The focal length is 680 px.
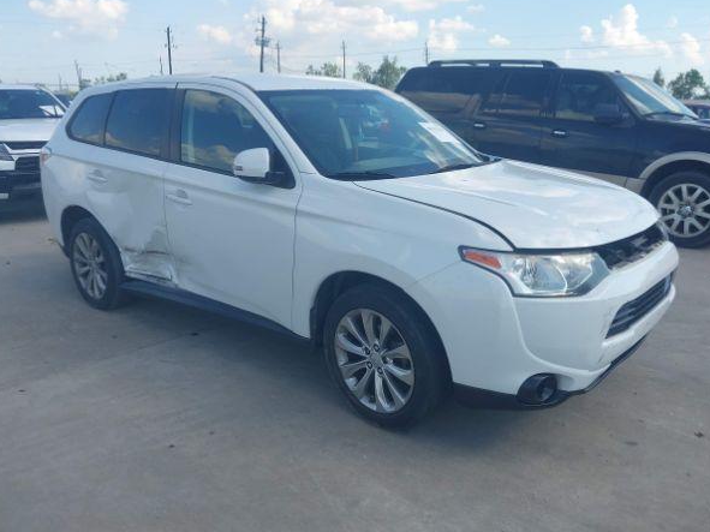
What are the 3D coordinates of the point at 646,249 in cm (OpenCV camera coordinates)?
(156, -9, 364)

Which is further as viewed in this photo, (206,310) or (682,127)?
(682,127)

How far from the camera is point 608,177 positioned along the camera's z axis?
308 inches

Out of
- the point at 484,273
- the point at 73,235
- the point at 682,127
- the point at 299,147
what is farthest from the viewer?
the point at 682,127

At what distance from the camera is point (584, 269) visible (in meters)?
3.15

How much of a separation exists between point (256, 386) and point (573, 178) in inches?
93.3

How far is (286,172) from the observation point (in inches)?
152

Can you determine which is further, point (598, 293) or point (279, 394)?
point (279, 394)

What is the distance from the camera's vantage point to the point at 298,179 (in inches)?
150

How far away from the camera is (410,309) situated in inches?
131

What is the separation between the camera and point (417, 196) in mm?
3456

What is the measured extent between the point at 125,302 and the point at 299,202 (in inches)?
95.1

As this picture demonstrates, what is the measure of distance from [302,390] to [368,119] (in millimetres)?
1792

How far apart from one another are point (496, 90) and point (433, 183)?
17.4 ft

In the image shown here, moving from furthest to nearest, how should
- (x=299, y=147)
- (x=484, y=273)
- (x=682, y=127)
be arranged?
(x=682, y=127) → (x=299, y=147) → (x=484, y=273)

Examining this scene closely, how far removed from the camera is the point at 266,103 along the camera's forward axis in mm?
4131

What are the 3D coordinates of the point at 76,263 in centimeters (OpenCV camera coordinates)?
(-231, -2, 564)

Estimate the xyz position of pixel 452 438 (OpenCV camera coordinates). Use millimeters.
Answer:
(510, 906, 3562)

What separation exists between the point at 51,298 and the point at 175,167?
222cm

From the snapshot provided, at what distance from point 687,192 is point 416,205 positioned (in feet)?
17.2

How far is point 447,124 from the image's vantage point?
29.4 feet

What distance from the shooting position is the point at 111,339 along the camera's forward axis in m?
4.95

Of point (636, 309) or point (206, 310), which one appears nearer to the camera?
point (636, 309)
